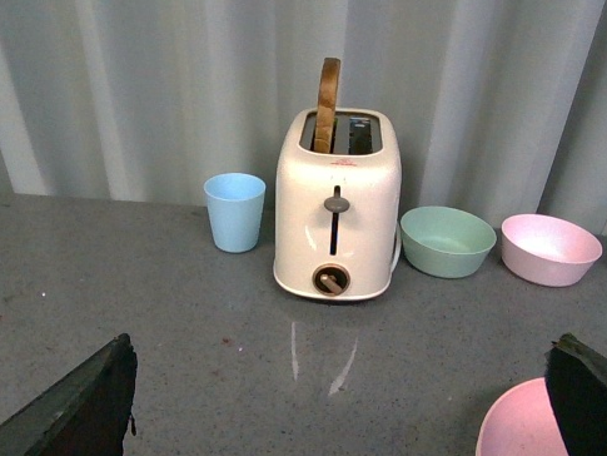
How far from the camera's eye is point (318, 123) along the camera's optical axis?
0.540m

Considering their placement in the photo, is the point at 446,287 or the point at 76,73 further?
the point at 76,73

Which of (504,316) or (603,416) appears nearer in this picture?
(603,416)

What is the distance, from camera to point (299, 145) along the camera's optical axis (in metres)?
0.531

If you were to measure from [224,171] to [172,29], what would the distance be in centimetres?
19.7

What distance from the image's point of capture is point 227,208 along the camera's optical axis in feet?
1.993

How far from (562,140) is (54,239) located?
2.339ft

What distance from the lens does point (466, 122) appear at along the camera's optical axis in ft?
2.257

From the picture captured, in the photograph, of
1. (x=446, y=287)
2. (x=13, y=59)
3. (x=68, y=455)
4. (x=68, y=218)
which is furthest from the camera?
(x=68, y=218)

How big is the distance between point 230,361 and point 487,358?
25.7cm

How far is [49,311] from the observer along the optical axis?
533 mm

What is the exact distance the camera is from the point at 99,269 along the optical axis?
60.7 cm

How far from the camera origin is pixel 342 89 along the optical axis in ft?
2.235

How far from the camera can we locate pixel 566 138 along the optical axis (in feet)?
2.308

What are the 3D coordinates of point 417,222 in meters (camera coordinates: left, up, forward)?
(-0.158, 0.007, 0.696)

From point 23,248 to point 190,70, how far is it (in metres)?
0.322

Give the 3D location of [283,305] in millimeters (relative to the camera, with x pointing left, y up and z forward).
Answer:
(23, -87, 564)

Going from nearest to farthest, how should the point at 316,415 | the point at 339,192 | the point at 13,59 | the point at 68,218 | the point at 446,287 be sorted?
the point at 316,415 < the point at 339,192 < the point at 446,287 < the point at 13,59 < the point at 68,218

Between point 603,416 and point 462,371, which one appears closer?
point 603,416

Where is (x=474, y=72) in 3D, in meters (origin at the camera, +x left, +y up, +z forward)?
(-0.220, 0.200, 0.651)

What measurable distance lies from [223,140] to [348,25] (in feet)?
0.727

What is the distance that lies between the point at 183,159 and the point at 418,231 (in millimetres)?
361

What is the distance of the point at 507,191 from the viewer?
716 millimetres
